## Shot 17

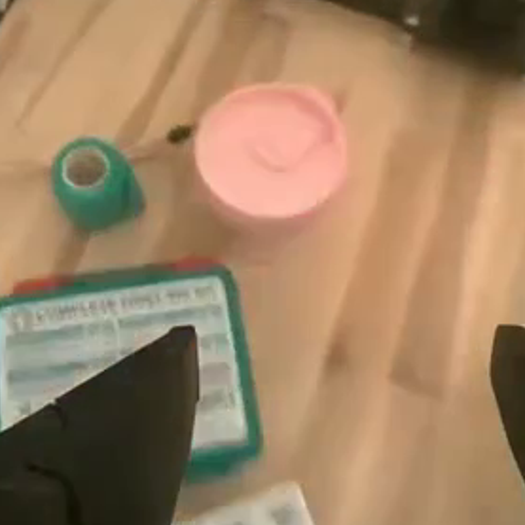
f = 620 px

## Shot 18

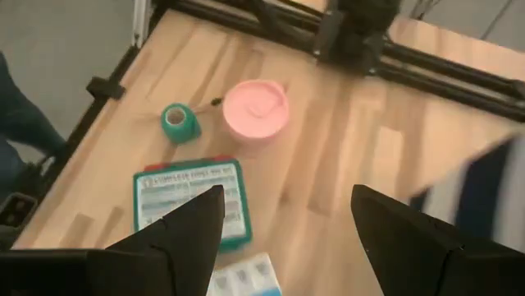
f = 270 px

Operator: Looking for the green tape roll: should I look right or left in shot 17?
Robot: Left
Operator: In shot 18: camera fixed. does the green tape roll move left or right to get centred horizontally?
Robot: Right
